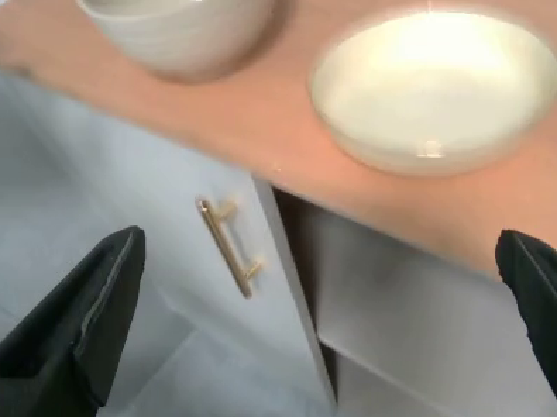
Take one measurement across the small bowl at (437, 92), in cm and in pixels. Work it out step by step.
Actual size ≈ 13.4 cm
Edge pixels: (310, 92), (556, 92)
Apparent size = 556 − 310 = 246 px
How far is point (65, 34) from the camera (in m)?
0.405
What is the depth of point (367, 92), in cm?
29.1
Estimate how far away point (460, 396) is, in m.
0.524
